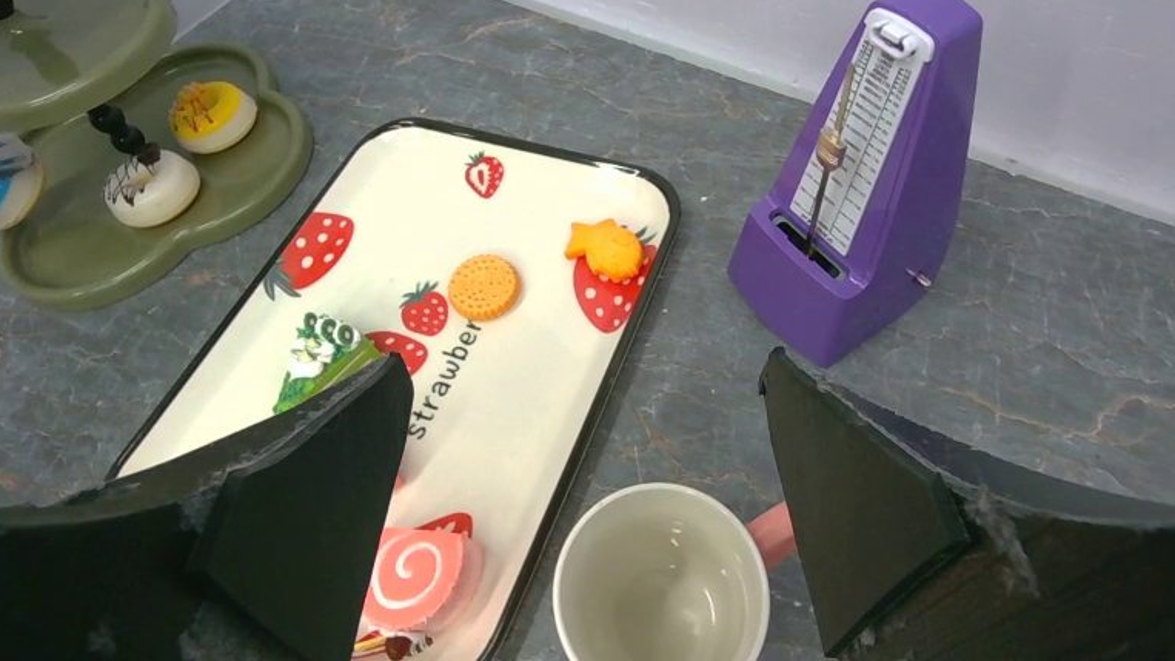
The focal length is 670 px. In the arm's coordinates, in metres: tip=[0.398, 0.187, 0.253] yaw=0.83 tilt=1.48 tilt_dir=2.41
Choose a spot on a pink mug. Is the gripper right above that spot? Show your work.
Pink mug: pixel (661, 572)
Where the gripper would land: (623, 540)
Error right in the picture ≈ 0.015 m
Error up in the picture ≈ -0.006 m
Picture right, in the arm's axes = (cos(yaw), sin(yaw)) = (cos(0.83), sin(0.83)) = (0.675, 0.738)
Picture up, in the arm's axes = (-sin(yaw), cos(yaw)) = (-0.738, 0.675)
Move = error right · picture right + error up · picture up = 0.015 · (0.675, 0.738) + (-0.006) · (-0.738, 0.675) = (0.015, 0.007) m
New position = tip + move = (0.398, 0.187) + (0.015, 0.007) = (0.413, 0.194) m
Distance to move = √(0.015² + 0.007²) = 0.017 m
Lined up (within 0.02 m)? 0.017 < 0.02, so yes
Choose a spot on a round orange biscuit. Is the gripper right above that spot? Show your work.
Round orange biscuit: pixel (484, 279)
Where the gripper would land: (623, 540)
Error right in the picture ≈ -0.091 m
Error up in the picture ≈ 0.187 m
Picture right, in the arm's axes = (cos(yaw), sin(yaw)) = (cos(0.83), sin(0.83)) = (0.675, 0.738)
Picture up, in the arm's axes = (-sin(yaw), cos(yaw)) = (-0.738, 0.675)
Move = error right · picture right + error up · picture up = -0.091 · (0.675, 0.738) + 0.187 · (-0.738, 0.675) = (-0.199, 0.059) m
New position = tip + move = (0.398, 0.187) + (-0.199, 0.059) = (0.199, 0.246) m
Distance to move = √((-0.199)² + 0.059²) = 0.208 m
Lined up (within 0.02 m)? 0.208 ≥ 0.02, so no
